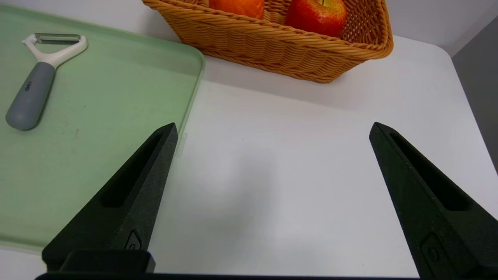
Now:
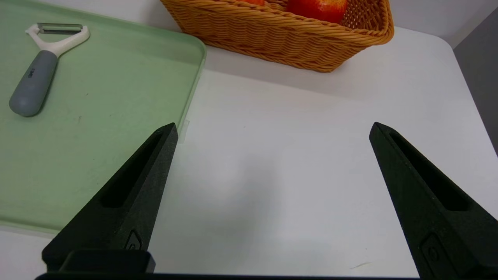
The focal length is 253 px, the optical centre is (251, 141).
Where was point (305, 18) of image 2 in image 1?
[304, 32]
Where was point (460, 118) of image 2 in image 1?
[459, 130]
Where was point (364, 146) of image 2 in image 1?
[362, 158]
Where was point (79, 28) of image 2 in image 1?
[77, 39]
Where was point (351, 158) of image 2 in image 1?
[349, 171]
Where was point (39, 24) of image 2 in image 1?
[37, 34]
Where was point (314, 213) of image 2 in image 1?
[313, 228]
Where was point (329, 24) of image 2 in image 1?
[328, 38]
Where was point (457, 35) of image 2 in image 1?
[456, 43]
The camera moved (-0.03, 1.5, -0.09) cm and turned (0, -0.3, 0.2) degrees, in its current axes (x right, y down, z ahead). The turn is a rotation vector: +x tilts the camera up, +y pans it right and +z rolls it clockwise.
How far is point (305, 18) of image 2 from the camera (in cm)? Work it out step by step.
Same point in image 1: (304, 32)
Lens distortion: small
Corrected for the turn = (304, 32) rotated by (0, 0.3, -0.2) degrees = (305, 32)
Disparity in y = 32 - 18 = 14 px
Pixels from centre = 32 - 141 = -109 px
Depth = (focal length * move down - pixels from centre * move ahead) / disparity = (253 * 1.5 - (-109) * (-0.09)) / 14 = (379.5 - 9.81) / 14 = 369.69 / 14 = 26.4 cm
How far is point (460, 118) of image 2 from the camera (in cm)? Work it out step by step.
Same point in image 1: (459, 130)
Lens distortion: small
Corrected for the turn = (459, 130) rotated by (0, 0.3, -0.2) degrees = (461, 129)
Disparity in y = 129 - 118 = 11 px
Pixels from centre = 129 - 141 = -12 px
Depth = (focal length * move down - pixels from centre * move ahead) / disparity = (253 * 1.5 - (-12) * (-0.09)) / 11 = (379.5 - 1.08) / 11 = 378.42 / 11 = 34.4 cm
